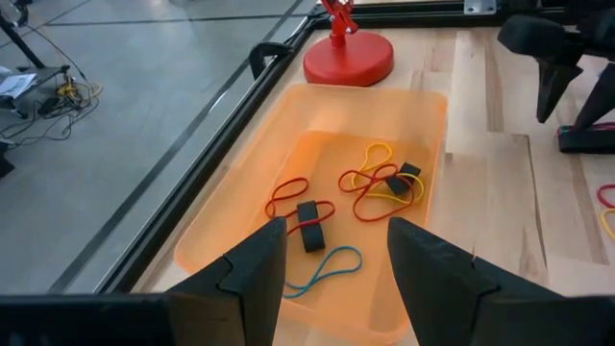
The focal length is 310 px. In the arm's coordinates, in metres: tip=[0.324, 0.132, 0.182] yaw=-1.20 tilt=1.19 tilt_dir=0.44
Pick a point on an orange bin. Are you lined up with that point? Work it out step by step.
Orange bin: pixel (325, 121)
Going straight down, the gripper lands: below the image
Offset right in the image: about -0.014 m
Offset up in the image: about 0.284 m
Image right, in the arm's axes = (cos(yaw), sin(yaw)) = (cos(-1.20), sin(-1.20)) = (0.362, -0.932)
Image up, in the arm's axes = (-sin(yaw), cos(yaw)) = (0.932, 0.362)
Move = offset right * image right + offset up * image up = -0.014 * (0.362, -0.932) + 0.284 * (0.932, 0.362) = (0.260, 0.116) m
Target = tip + move = (0.324, 0.132) + (0.260, 0.116) = (0.584, 0.248) m
Length of the move = sqrt(0.260^2 + 0.116^2) = 0.285 m
Lined up (within 0.02 m)? 0.285 >= 0.02, so no
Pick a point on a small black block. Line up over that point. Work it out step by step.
Small black block: pixel (312, 236)
Going straight down, the gripper lands: below the image
Offset right in the image: about -0.034 m
Offset up in the image: about 0.109 m
Image right, in the arm's axes = (cos(yaw), sin(yaw)) = (cos(-1.20), sin(-1.20)) = (0.362, -0.932)
Image up, in the arm's axes = (-sin(yaw), cos(yaw)) = (0.932, 0.362)
Move = offset right * image right + offset up * image up = -0.034 * (0.362, -0.932) + 0.109 * (0.932, 0.362) = (0.089, 0.071) m
Target = tip + move = (0.324, 0.132) + (0.089, 0.071) = (0.413, 0.203) m
Length of the move = sqrt(0.089^2 + 0.071^2) = 0.114 m
Lined up before the move (within 0.02 m)? 0.114 >= 0.02, so no
